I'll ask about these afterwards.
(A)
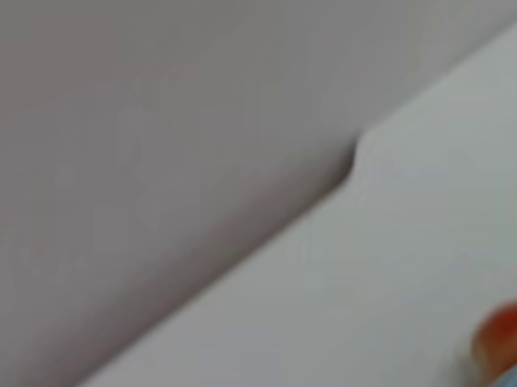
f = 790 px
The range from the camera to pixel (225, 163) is 16 in.
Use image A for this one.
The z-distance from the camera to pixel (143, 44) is 13 in.
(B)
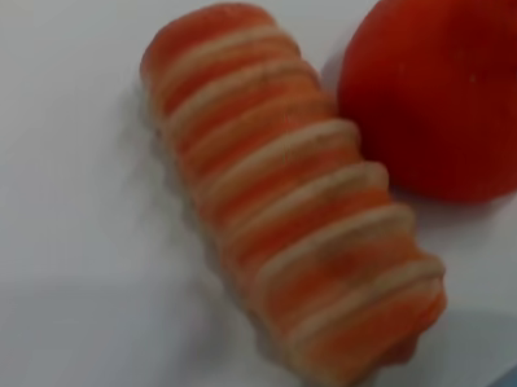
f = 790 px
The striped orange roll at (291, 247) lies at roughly 10 in from the camera.
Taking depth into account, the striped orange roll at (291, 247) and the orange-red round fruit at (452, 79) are 3 in apart.
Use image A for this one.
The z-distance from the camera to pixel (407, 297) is 14 in.
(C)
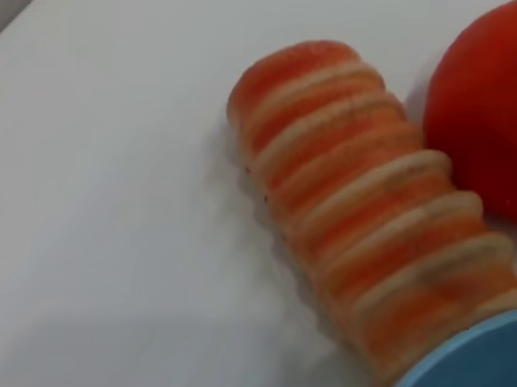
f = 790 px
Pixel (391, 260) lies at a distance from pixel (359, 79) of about 3 in.
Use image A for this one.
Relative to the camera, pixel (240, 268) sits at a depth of 15 in.
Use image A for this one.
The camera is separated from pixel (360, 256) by 15 in.
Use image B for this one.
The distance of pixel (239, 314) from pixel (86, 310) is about 2 in.
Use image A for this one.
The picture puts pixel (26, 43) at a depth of 11 in.
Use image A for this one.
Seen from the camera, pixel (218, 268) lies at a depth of 17 in.
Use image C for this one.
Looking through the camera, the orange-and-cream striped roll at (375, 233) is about 10 in away.
